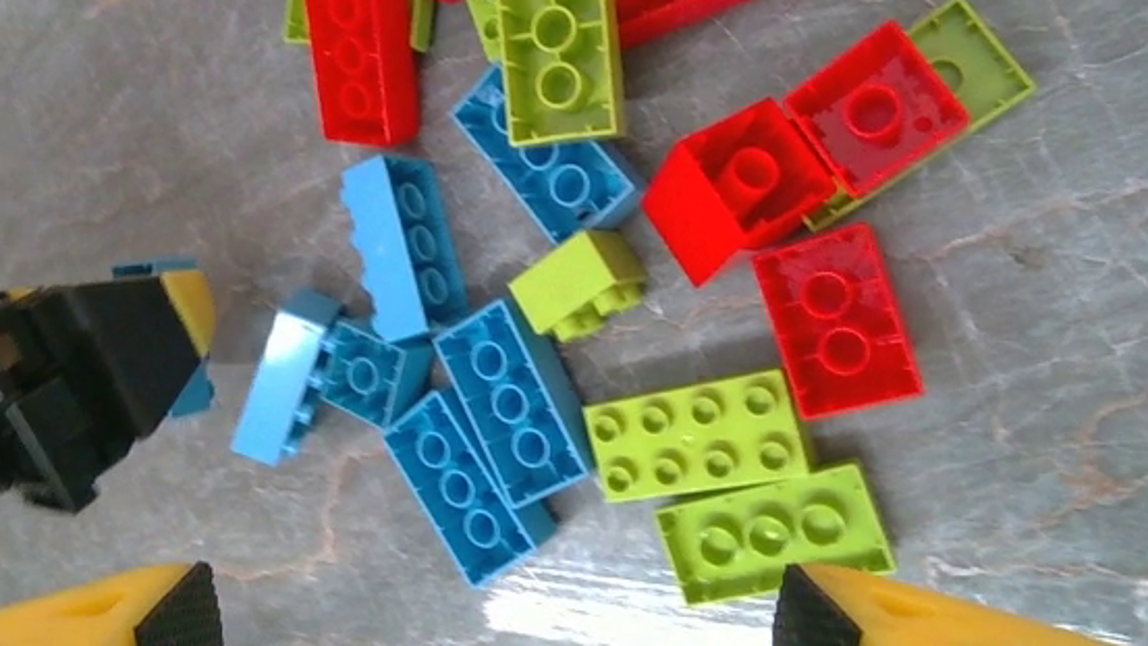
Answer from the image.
Viewed upside down, would the lime green brick at (725, 435) look higher in the photo than the blue brick at (490, 534)?
Answer:
No
From the camera's angle, does the blue brick at (490, 534) head right if it's pushed at the lime green brick at (725, 435)?
Answer:
Yes
Horizontally speaking, is the lime green brick at (725, 435) between the blue brick at (490, 534) and the right edge of the image?
Answer:
Yes
